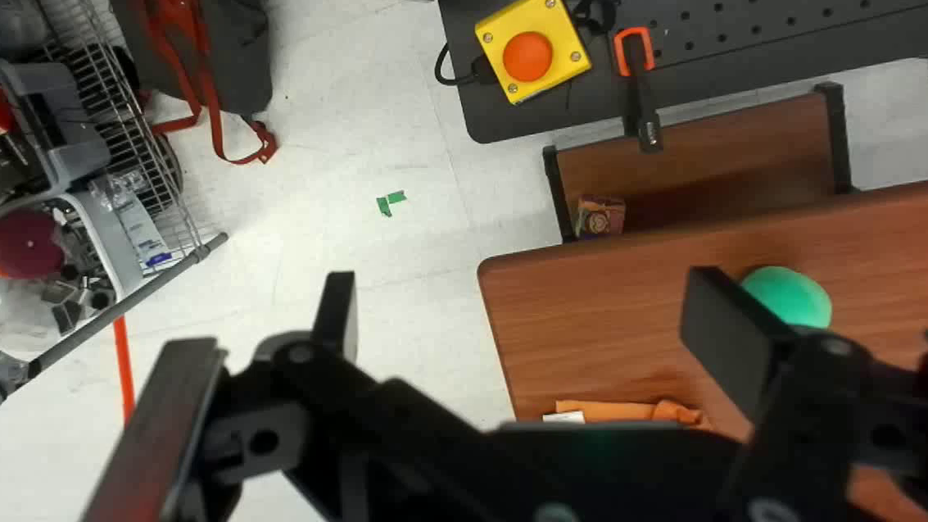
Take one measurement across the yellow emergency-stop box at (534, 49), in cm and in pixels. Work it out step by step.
Real size ≈ 7.6 cm
Edge pixels: (512, 4), (553, 86)
Size in the image = √((553 − 512)² + (86 − 4)²) = 92 px
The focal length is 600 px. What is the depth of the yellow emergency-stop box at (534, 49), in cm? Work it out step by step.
Distance from the camera = focal length × real size / size in the image = 600 × 7.6 / 92 = 49.6 cm
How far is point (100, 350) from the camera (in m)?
1.870
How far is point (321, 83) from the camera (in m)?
1.383
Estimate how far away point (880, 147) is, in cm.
122.6
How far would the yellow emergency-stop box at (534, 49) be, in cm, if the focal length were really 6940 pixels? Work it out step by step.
Distance from the camera = focal length × real size / size in the image = 6940 × 7.6 / 92 = 573.3 cm
